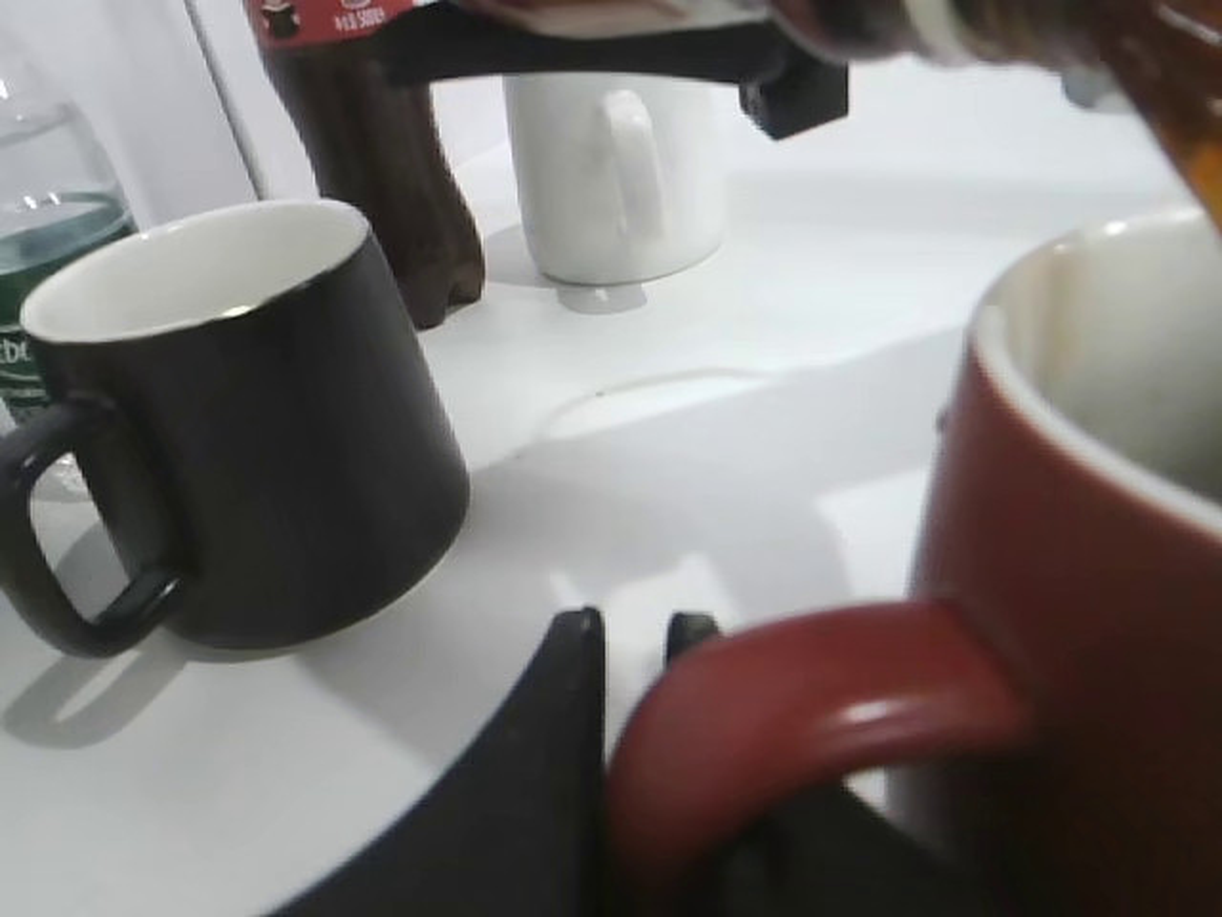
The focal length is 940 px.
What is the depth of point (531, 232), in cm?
39.6
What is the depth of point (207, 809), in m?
0.20
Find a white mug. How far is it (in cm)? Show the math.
Pixel: (611, 172)
Edges: (517, 183), (722, 169)
Apparent size = sqrt((722 - 517)^2 + (183 - 169)^2) = 205 px
True size ≈ 8.4 cm
Distance from the camera = focal length * true size / apparent size = 940 * 8.4 / 205 = 38.5 cm
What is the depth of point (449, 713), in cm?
20.6
